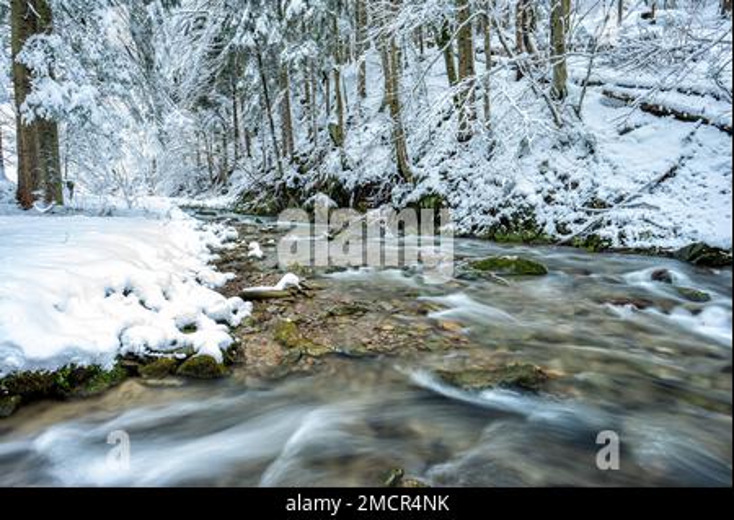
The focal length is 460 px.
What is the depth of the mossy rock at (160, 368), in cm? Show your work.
Endpoints: (138, 368), (175, 367)
Real size ≈ 34.5 cm
Size in the image = sqrt((175 - 138)^2 + (368 - 367)^2) = 37 px
Depth = focal length * real size / size in the image = 460 * 34.5 / 37 = 428.9 cm
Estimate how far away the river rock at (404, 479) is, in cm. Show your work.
Endpoints: (384, 484), (429, 484)
Real size ≈ 25.8 cm
Size in the image = 429 - 384 = 45 px
Depth = focal length * real size / size in the image = 460 * 25.8 / 45 = 263.7 cm
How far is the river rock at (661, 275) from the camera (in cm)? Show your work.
Endpoints: (650, 274), (672, 278)
Real size ≈ 30.8 cm
Size in the image = sqrt((672 - 650)^2 + (278 - 274)^2) = 22 px
Depth = focal length * real size / size in the image = 460 * 30.8 / 22 = 644.0 cm
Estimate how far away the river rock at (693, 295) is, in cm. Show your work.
Endpoints: (676, 291), (711, 299)
Real size ≈ 35.5 cm
Size in the image = sqrt((711 - 676)^2 + (299 - 291)^2) = 36 px
Depth = focal length * real size / size in the image = 460 * 35.5 / 36 = 453.6 cm
